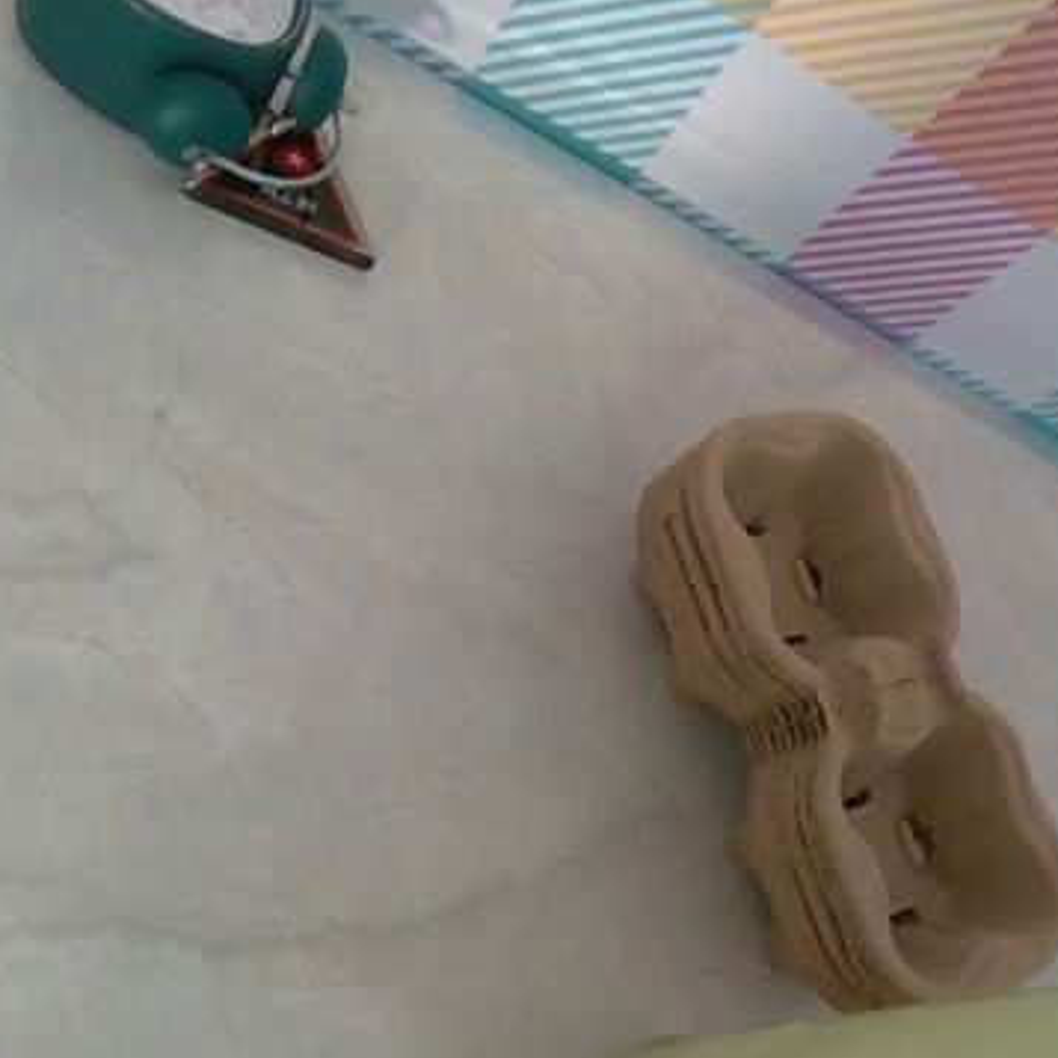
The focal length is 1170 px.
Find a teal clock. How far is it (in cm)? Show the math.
Location: (203, 72)
Endpoints: (72, 90), (342, 90)
Size in the image = 342 - 72 = 270 px
Actual size ≈ 8.9 cm
Distance from the camera = focal length × actual size / size in the image = 1170 × 8.9 / 270 = 38.6 cm
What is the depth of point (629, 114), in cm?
51.9
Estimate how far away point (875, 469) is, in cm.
43.3
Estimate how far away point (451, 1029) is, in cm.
36.8
